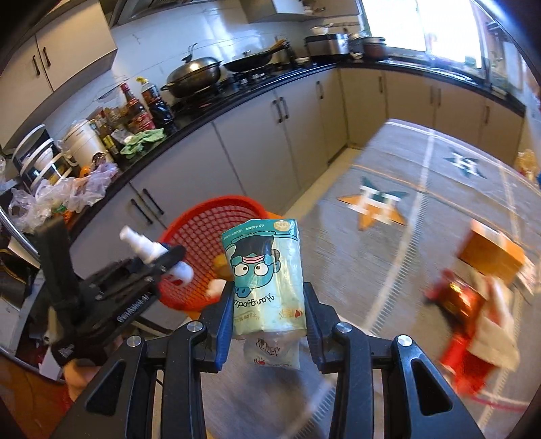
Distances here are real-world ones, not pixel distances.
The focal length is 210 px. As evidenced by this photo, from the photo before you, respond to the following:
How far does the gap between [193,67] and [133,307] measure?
103.9 centimetres

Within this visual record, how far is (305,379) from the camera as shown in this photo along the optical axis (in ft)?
0.498

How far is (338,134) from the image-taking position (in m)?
1.439

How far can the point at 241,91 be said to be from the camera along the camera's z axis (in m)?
0.802

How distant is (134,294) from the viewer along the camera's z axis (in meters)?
0.133

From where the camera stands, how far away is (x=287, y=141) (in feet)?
3.492

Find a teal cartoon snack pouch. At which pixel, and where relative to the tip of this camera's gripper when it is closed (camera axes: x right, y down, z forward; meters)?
(265, 270), offset (-0.002, -0.017, -0.020)

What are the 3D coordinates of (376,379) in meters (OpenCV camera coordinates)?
(0.097, 0.129, 0.130)

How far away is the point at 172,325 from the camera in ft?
3.177

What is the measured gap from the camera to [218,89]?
0.832m

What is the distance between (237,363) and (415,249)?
238 millimetres

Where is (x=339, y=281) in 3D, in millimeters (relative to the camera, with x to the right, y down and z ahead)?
(78, 51, 207)

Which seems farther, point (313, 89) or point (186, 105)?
point (313, 89)

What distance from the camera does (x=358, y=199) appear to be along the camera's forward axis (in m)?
0.274

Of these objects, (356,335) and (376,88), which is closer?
(356,335)

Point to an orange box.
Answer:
(490,250)

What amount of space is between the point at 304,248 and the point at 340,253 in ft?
0.142

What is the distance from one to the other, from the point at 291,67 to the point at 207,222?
1442 mm

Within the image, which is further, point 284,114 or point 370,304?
point 284,114
